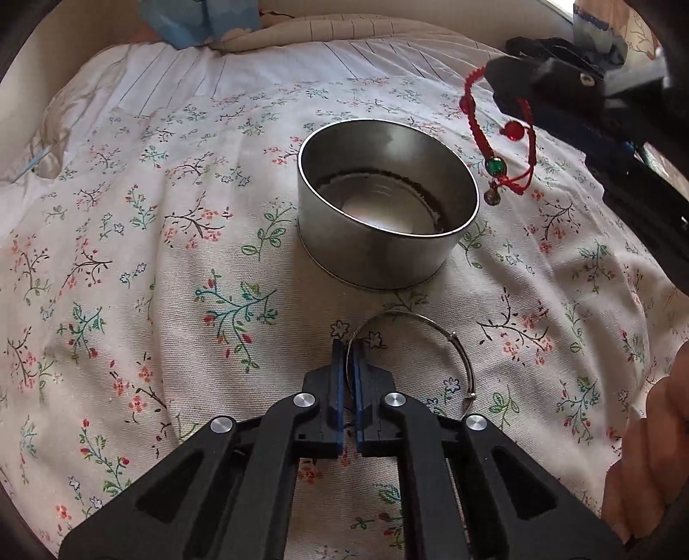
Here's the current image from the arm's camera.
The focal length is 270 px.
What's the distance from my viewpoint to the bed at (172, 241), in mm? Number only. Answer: 141
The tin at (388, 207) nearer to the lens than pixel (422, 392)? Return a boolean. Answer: False
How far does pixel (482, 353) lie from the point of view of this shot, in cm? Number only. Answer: 12.3
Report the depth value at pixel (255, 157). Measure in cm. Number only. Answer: 19.2
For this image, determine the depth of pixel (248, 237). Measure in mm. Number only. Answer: 153
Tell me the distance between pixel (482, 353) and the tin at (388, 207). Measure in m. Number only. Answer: 0.108
